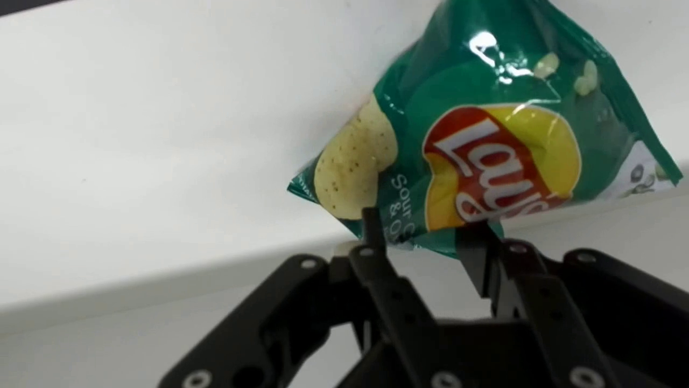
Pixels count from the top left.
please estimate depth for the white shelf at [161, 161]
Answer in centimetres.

20.1cm

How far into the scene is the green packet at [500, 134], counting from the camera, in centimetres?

12.2cm

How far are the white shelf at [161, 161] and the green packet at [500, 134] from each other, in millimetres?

164mm

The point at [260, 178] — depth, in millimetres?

229mm

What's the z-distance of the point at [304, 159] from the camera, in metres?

0.217m

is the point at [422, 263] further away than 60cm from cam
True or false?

False

